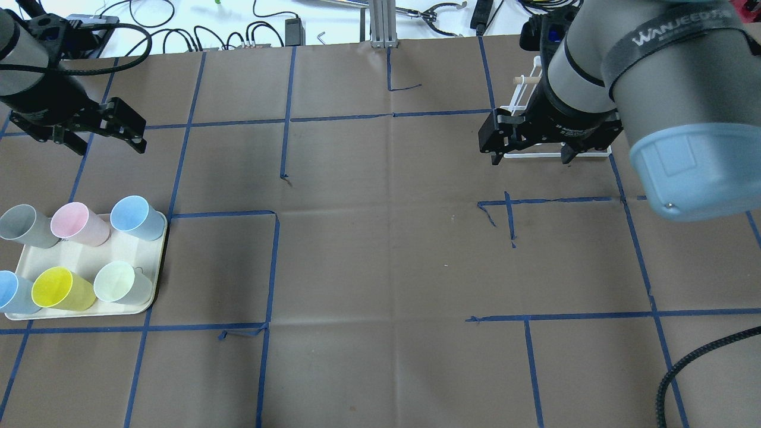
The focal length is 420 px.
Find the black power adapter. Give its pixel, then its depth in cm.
(295, 33), 120.3 cm
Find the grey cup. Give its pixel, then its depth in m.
(37, 233), 0.844 m
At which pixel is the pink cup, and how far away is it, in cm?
(72, 222), 86.5 cm
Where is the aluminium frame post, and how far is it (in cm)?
(384, 34), 103.2 cm
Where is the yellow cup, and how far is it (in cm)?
(55, 287), 80.6 cm
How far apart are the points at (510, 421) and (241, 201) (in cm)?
68.2
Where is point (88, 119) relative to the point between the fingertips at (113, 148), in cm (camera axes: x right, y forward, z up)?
2.3, -8.6, 2.4
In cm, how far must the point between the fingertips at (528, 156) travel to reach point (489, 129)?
10.6
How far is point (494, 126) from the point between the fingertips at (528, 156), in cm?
11.7
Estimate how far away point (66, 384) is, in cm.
77.4
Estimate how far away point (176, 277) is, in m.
0.845
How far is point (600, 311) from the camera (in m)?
0.773
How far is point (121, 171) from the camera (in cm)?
96.3
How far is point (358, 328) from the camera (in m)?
0.783
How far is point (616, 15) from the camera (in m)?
0.275
